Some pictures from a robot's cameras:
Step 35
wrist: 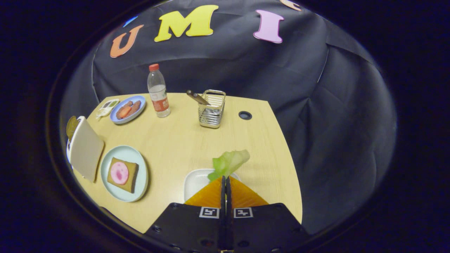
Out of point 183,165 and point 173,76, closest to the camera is point 183,165.
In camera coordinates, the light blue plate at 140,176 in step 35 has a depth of 20 centimeters.
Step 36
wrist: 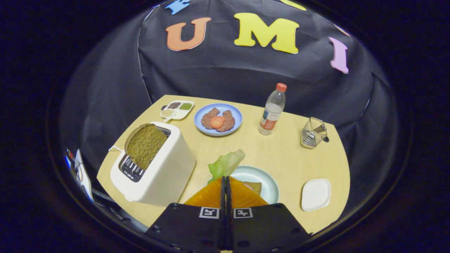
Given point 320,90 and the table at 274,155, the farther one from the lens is point 320,90.
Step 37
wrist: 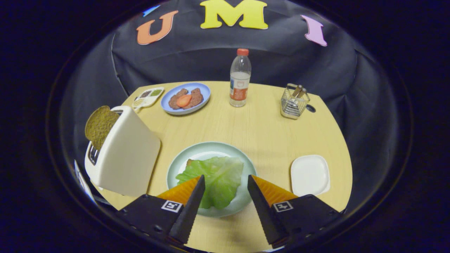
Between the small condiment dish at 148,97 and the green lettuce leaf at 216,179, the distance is 51 centimeters.
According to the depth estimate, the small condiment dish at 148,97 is 41 centimeters from the camera.
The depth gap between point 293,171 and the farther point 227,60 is 27 centimeters.
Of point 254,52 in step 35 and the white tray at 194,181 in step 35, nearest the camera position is the white tray at 194,181 in step 35.
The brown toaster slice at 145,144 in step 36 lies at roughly 17 centimeters from the camera.
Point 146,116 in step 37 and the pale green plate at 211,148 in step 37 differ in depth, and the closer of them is the pale green plate at 211,148 in step 37.
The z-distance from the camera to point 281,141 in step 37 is 30 centimeters.
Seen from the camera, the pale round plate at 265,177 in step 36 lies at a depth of 28 centimeters.
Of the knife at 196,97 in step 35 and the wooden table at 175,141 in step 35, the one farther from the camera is the wooden table.
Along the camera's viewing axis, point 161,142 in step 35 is 30 centimeters out.
